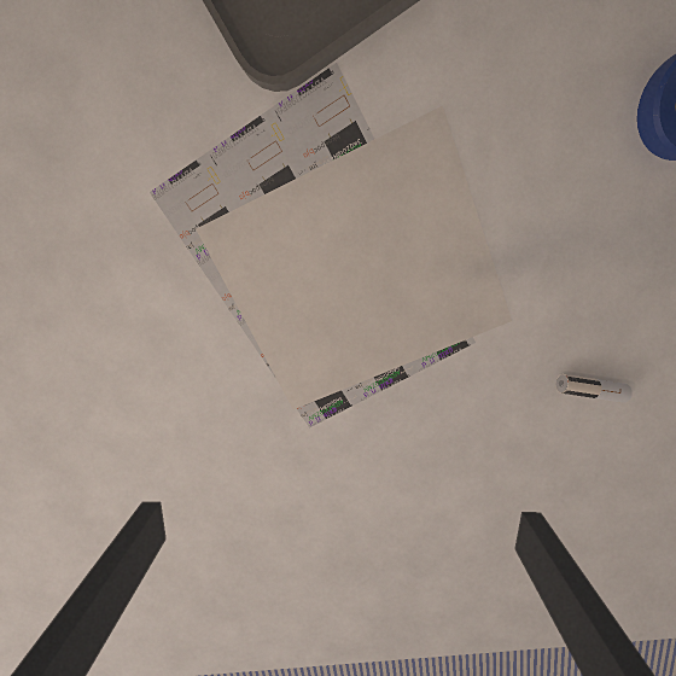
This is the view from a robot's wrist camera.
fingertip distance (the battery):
38.2 centimeters.
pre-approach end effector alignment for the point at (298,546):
5.8 centimeters to the left, 31.0 centimeters down.
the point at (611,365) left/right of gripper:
Right.
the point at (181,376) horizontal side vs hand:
Left.
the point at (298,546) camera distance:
47.6 centimeters.
